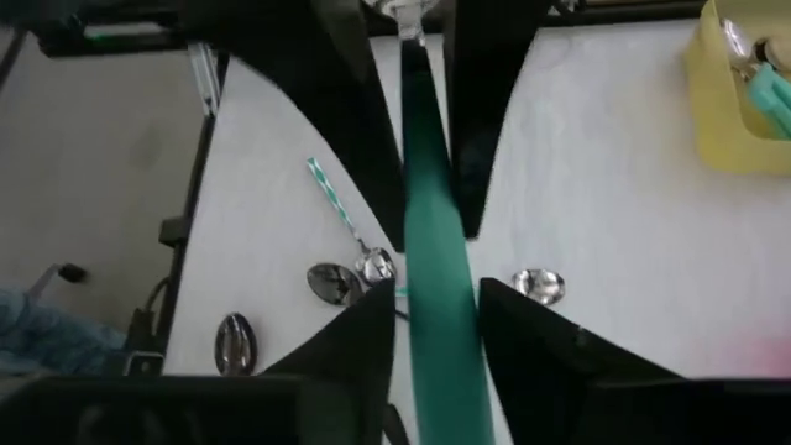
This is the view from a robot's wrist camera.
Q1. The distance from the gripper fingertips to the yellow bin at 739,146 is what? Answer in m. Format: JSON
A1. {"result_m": 0.416}

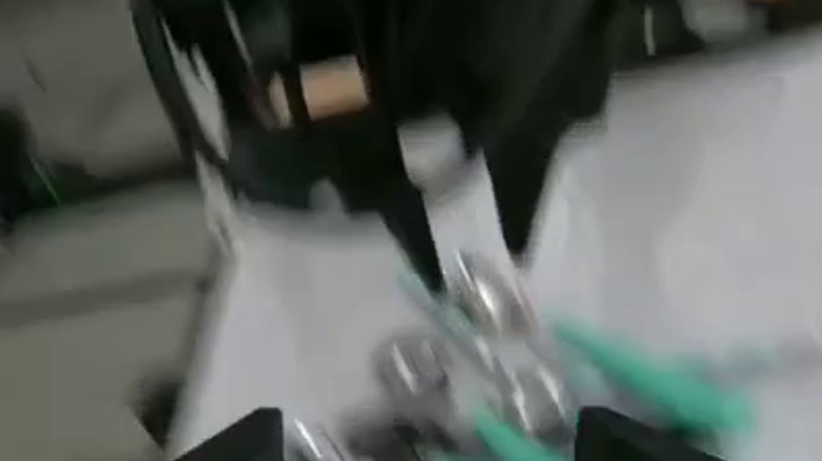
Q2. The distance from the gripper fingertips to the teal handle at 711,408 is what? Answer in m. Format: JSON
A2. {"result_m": 0.220}

